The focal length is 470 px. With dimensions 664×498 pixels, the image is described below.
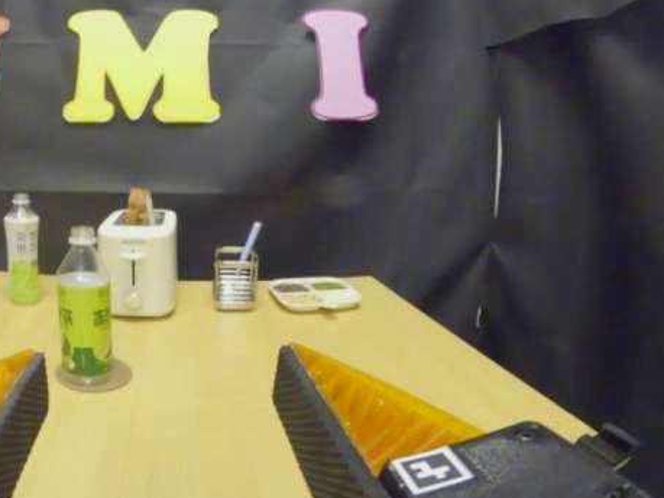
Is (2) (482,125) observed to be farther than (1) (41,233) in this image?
Yes

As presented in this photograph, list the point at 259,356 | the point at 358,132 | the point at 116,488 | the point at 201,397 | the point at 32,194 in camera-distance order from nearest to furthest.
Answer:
the point at 116,488, the point at 201,397, the point at 259,356, the point at 32,194, the point at 358,132

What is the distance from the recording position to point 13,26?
75.9 cm

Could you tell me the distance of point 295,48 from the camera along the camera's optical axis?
100.0 centimetres

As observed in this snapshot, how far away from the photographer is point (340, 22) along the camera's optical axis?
101.7cm

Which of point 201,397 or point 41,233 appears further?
point 41,233

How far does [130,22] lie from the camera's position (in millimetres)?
869

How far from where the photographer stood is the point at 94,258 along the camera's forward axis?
479 millimetres

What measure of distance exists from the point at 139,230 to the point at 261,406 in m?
0.383

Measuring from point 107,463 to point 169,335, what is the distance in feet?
1.123

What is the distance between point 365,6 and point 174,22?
1.588 feet

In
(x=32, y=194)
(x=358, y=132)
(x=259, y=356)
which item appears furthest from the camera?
(x=358, y=132)

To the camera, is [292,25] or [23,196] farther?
[292,25]

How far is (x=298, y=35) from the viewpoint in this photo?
99.8 cm

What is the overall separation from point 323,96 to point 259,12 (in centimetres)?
27.9

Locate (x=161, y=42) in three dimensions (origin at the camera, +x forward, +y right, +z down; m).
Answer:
(0.903, -0.364, -0.534)

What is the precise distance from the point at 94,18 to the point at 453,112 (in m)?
0.932

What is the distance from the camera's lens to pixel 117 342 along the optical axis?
0.620 m

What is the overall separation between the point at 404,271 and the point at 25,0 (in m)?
1.212

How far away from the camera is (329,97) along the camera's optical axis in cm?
103.9

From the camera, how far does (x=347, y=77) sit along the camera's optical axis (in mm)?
1043

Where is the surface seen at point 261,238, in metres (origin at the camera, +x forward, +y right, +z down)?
(1.059, -0.161, -0.029)

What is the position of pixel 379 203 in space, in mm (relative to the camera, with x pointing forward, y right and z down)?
(1137, 119, -122)
